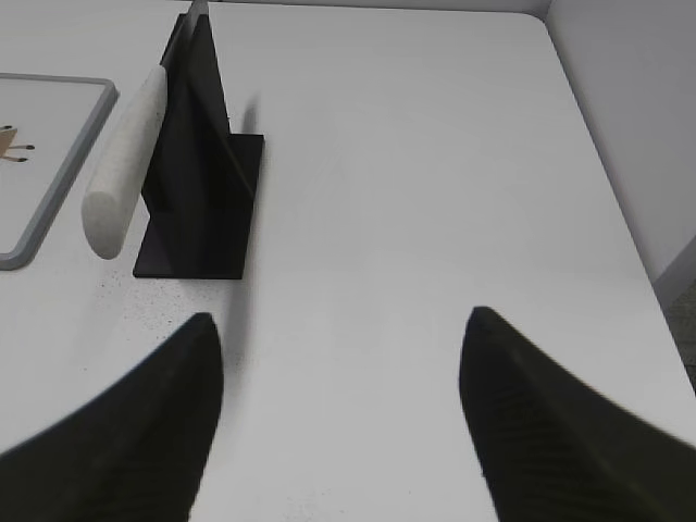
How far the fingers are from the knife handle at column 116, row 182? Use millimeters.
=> I'd put it at 175 mm.
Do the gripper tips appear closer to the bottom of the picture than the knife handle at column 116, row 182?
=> Yes.
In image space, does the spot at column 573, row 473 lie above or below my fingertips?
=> The spot at column 573, row 473 appears below the fingertips in the picture.
